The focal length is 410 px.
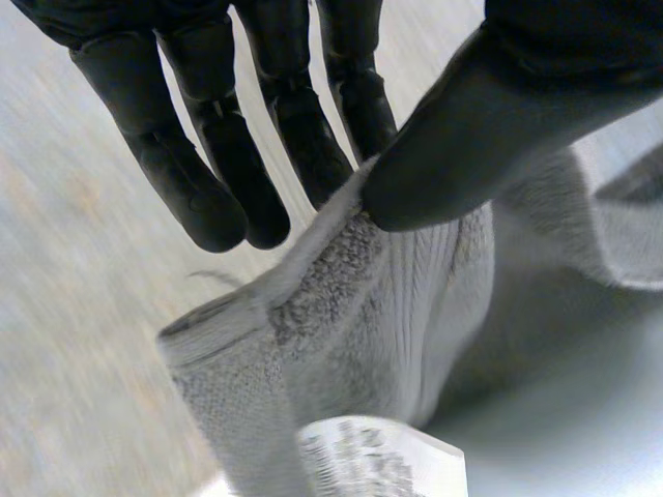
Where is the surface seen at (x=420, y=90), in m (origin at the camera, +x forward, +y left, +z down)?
(0.689, -0.149, -0.275)

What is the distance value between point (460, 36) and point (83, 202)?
2.181 ft

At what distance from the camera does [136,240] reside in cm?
50.3

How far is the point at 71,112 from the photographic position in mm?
473

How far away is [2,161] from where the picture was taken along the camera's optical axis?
0.446 metres

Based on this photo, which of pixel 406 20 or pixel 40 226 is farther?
pixel 406 20

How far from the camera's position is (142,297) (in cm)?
50.7

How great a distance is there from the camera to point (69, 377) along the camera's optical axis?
47.7 cm

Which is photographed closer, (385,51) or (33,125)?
(33,125)

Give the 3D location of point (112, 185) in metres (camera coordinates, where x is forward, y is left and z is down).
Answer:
(0.491, 0.267, -0.080)

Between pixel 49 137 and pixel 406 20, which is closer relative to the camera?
pixel 49 137

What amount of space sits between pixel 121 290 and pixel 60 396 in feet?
0.454

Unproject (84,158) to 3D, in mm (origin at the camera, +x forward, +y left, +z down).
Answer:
(478, 294, -111)

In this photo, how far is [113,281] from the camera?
1.619ft

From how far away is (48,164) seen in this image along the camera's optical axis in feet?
1.522

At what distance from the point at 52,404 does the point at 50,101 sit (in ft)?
1.152

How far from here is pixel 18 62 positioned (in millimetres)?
450

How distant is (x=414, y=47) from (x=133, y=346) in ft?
2.070

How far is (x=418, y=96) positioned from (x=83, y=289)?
22.70 inches

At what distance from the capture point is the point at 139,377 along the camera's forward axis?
0.507 metres

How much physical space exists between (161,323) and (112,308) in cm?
6.0
